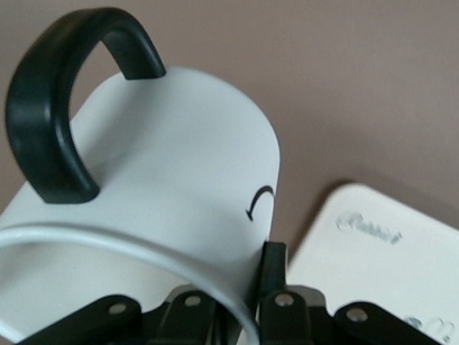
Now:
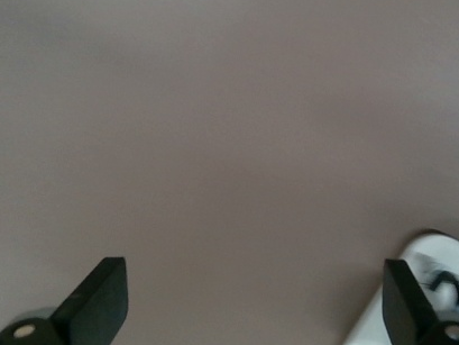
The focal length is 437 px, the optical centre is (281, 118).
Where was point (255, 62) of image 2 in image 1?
[166, 8]
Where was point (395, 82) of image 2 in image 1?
[314, 32]
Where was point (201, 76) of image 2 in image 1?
hidden
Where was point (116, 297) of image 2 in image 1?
on the gripper
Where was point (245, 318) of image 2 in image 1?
hidden
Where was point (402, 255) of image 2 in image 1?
[322, 207]
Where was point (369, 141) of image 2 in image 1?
[289, 92]
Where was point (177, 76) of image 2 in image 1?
hidden
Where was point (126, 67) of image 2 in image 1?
[10, 11]
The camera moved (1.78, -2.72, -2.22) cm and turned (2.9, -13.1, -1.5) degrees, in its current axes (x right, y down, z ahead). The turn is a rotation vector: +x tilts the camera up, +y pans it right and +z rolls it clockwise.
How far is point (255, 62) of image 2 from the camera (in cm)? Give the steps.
Match in image 1: (166, 8)
Lens distortion: small
Corrected for the turn = (166, 8) rotated by (-2.9, 13.1, 1.5) degrees = (272, 33)
Parallax in y = 33 - 62 = -29 px
Pixels from centre = 33 - 118 = -85 px
Depth = (focal length × move down - pixels from centre × move ahead) / parallax = (437 × (-2.72) - (-85) × (-2.22)) / (-29) = (-1188.64 - 188.7) / (-29) = -1377.34 / (-29) = 47.5 cm
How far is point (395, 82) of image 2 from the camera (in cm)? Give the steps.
Match in image 1: (314, 32)
Lens distortion: small
Corrected for the turn = (314, 32) rotated by (-2.9, 13.1, 1.5) degrees = (419, 54)
Parallax in y = 54 - 82 = -28 px
Pixels from centre = 54 - 118 = -64 px
Depth = (focal length × move down - pixels from centre × move ahead) / parallax = (437 × (-2.72) - (-64) × (-2.22)) / (-28) = (-1188.64 - 142.08) / (-28) = -1330.72 / (-28) = 47.5 cm
